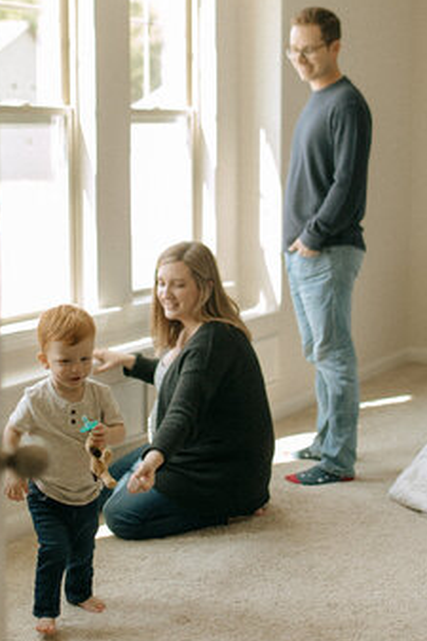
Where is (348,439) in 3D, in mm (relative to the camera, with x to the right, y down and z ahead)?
(506, 444, 4357)

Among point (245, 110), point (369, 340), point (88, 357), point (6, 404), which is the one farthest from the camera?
point (369, 340)

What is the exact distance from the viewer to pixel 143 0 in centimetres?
473

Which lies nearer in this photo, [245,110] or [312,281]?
[312,281]

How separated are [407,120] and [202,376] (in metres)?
3.26

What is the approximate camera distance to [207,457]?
12.4ft

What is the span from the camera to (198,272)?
12.3 ft

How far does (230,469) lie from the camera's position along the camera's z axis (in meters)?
3.81

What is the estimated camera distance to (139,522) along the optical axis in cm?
375

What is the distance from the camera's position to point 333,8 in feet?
18.1

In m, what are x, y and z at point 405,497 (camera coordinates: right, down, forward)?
(0.66, 0.61, 4.01)

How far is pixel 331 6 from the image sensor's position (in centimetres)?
549

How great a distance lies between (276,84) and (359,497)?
6.44ft

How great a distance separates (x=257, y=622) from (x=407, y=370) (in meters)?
3.44

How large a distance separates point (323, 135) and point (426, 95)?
2.39m

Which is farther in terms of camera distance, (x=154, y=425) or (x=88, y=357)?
(x=154, y=425)

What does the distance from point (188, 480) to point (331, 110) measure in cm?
144

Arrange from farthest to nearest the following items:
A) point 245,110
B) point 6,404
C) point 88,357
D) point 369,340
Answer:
point 369,340 → point 245,110 → point 6,404 → point 88,357

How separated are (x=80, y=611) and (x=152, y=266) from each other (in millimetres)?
1998

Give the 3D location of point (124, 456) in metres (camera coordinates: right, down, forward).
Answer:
(-0.32, 0.48, 4.20)

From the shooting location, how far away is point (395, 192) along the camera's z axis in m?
6.37

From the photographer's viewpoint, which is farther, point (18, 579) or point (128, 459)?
point (128, 459)

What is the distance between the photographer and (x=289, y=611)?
318cm
